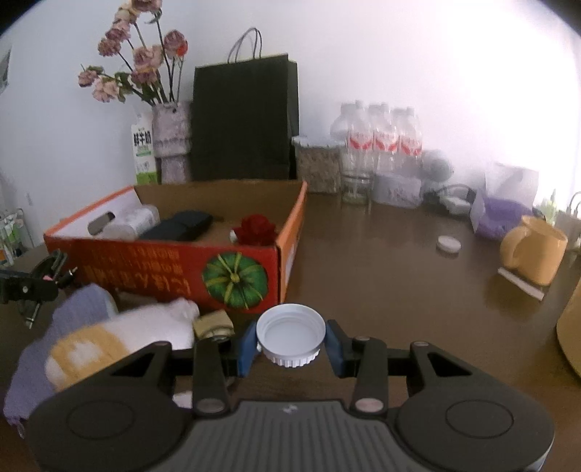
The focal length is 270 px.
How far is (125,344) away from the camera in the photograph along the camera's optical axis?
0.142 metres

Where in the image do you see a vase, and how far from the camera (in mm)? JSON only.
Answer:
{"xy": [170, 145], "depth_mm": 611}

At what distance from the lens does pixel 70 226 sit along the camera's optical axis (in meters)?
0.294

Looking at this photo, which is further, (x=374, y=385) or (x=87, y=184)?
(x=87, y=184)

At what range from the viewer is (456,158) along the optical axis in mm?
577

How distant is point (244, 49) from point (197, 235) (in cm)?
55.5

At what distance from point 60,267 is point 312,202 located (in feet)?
1.517

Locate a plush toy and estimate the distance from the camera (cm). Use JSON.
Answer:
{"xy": [108, 341], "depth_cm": 13.2}

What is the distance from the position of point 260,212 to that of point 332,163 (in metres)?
0.240

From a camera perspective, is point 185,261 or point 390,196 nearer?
point 185,261

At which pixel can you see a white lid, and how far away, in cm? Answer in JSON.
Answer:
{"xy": [449, 243], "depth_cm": 37.3}

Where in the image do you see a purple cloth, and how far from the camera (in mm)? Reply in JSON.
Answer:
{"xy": [84, 305], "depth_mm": 168}

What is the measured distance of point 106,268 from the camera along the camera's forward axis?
9.71 inches

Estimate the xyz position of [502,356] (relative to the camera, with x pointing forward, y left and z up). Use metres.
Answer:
(0.186, -0.200, -0.090)

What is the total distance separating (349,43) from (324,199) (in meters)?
0.424

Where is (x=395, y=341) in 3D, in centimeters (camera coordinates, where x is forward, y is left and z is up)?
(21.8, -9.2, -7.0)

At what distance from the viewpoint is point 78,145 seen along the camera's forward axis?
791 mm

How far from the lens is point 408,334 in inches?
8.82

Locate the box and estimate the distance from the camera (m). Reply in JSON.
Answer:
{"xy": [145, 268], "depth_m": 0.236}

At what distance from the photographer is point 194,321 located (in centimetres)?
22.0

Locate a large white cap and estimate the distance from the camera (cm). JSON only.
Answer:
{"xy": [290, 330], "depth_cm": 13.0}

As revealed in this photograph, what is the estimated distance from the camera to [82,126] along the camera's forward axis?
2.443ft

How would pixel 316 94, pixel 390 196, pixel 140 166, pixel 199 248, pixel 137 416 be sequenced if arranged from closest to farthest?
pixel 137 416 < pixel 199 248 < pixel 390 196 < pixel 316 94 < pixel 140 166
